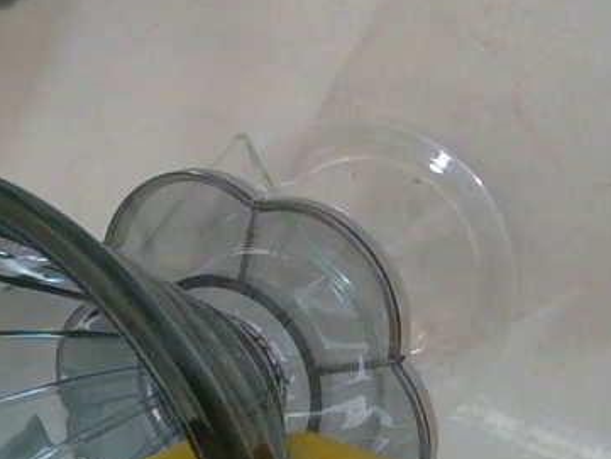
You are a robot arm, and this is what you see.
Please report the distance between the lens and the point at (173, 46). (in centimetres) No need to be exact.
28 cm
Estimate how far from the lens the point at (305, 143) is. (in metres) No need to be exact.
0.26 m
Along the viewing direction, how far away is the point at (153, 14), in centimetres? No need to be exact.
28 cm
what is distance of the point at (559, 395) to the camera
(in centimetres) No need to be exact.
24 cm
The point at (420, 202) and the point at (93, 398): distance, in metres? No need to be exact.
0.15 m
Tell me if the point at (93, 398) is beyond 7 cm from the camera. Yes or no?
Yes
